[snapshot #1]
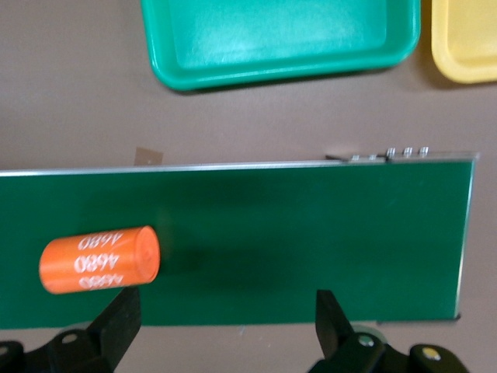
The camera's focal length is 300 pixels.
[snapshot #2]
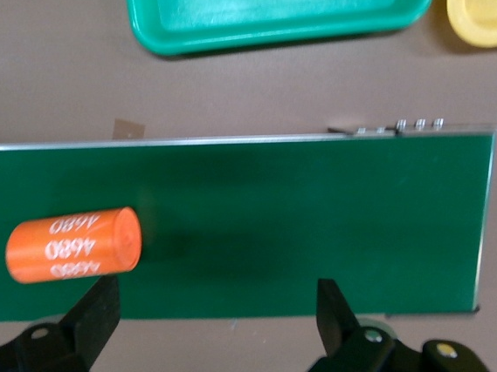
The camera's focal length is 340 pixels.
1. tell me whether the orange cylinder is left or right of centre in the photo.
Left.
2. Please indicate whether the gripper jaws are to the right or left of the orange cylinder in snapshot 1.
Right.
